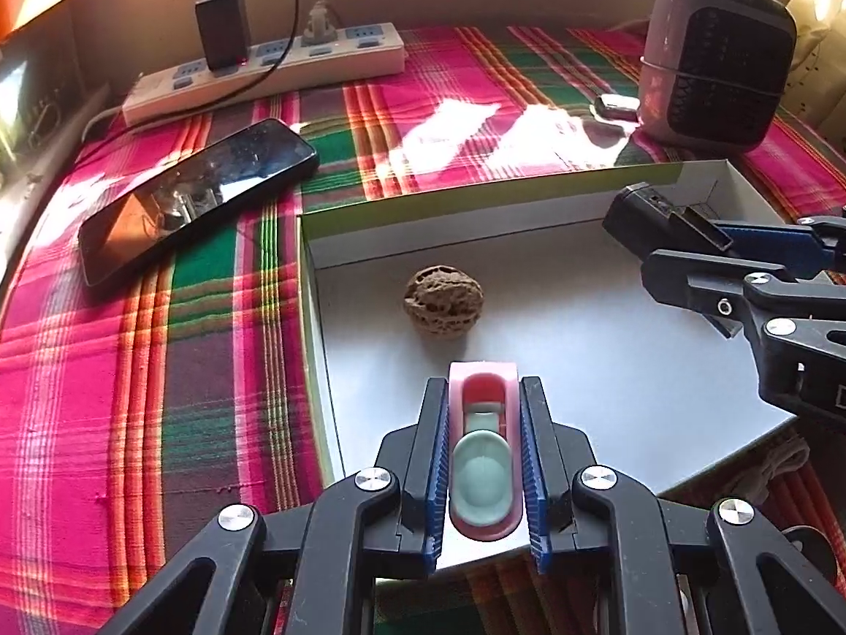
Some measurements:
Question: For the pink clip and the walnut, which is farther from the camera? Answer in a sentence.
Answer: The farther one is the walnut.

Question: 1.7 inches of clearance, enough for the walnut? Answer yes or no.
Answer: yes

